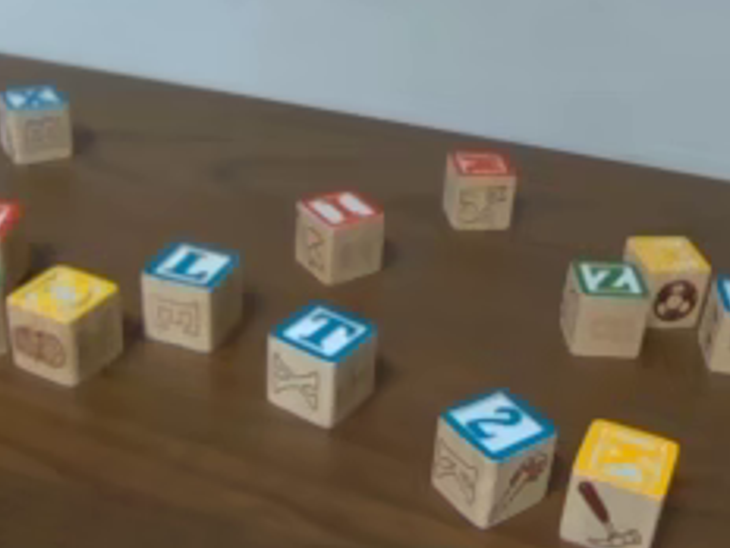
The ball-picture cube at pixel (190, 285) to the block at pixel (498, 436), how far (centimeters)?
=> 13.9cm
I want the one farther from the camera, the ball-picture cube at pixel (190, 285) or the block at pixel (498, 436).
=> the ball-picture cube
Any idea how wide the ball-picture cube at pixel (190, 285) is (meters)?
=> 0.038m
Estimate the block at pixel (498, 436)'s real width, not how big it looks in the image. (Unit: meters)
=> 0.043m
